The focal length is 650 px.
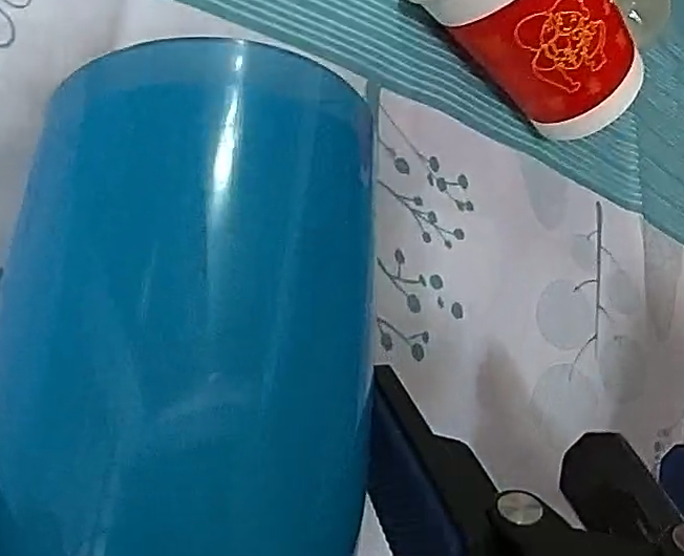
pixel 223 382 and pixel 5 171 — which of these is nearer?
pixel 223 382

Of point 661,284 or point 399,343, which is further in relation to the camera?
point 661,284

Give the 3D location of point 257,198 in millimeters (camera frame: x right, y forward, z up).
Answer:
(-13, 97, 12)

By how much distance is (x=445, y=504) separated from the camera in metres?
0.09

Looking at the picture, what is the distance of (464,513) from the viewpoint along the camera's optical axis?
0.282ft

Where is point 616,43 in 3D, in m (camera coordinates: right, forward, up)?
(0.099, 0.199, 0.075)

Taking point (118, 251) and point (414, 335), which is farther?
point (414, 335)

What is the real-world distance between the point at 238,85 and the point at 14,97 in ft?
0.24

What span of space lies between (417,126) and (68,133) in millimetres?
134

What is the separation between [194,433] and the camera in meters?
0.09

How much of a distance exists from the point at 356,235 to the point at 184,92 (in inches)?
1.47

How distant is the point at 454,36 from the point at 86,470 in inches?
7.19

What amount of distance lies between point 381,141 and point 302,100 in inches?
3.81

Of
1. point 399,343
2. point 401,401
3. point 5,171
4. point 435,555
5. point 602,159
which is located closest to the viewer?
point 435,555

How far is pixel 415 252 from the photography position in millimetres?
202

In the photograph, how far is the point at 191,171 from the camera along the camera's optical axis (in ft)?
0.31

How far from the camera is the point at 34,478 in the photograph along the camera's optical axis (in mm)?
82

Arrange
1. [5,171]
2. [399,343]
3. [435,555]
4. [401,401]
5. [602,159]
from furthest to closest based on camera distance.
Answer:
1. [602,159]
2. [399,343]
3. [5,171]
4. [401,401]
5. [435,555]

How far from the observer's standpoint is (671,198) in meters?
0.31

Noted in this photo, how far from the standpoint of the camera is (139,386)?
8.5 centimetres

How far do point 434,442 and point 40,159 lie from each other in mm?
82

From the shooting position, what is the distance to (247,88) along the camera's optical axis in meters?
0.10

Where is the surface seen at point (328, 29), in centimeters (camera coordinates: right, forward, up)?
(-0.2, 19.5, 7.8)
